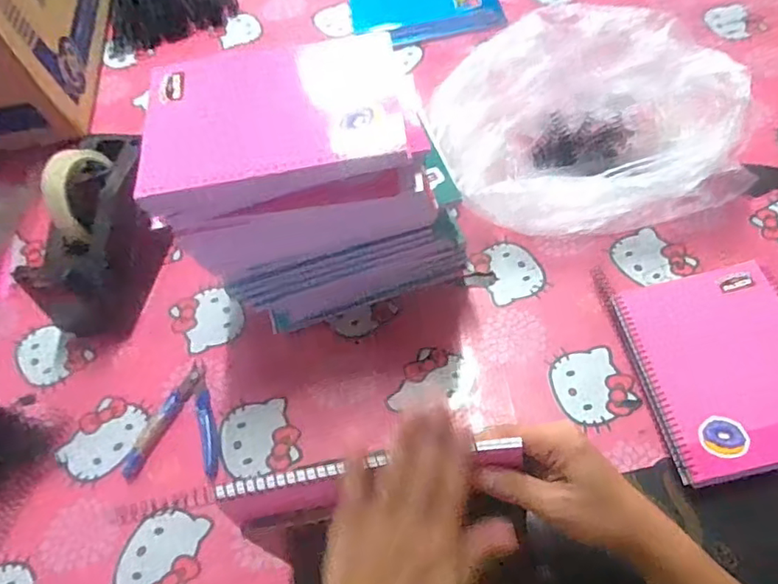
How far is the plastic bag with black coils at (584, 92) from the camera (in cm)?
61.2
